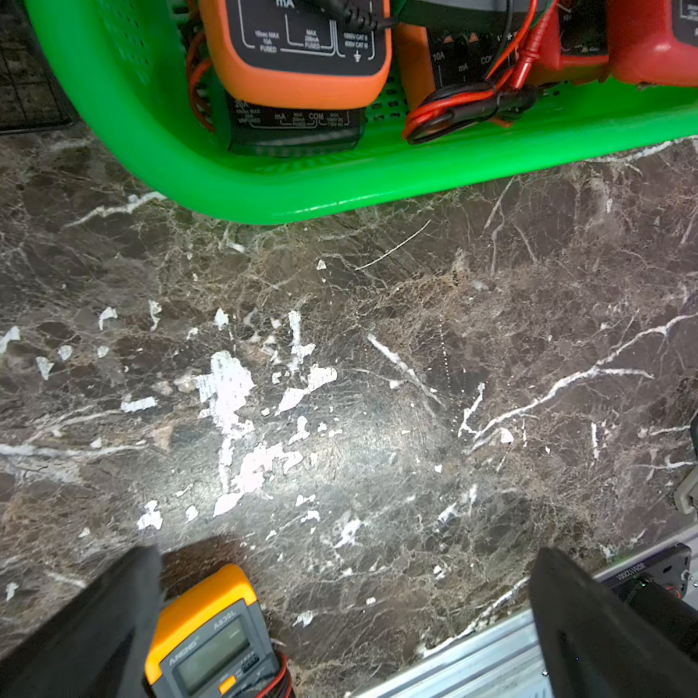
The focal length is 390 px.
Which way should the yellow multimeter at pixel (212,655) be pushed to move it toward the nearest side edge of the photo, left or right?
left
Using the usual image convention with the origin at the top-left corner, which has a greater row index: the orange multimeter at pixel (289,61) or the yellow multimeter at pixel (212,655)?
the yellow multimeter
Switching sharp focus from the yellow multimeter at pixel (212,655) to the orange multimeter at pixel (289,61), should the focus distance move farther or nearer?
nearer
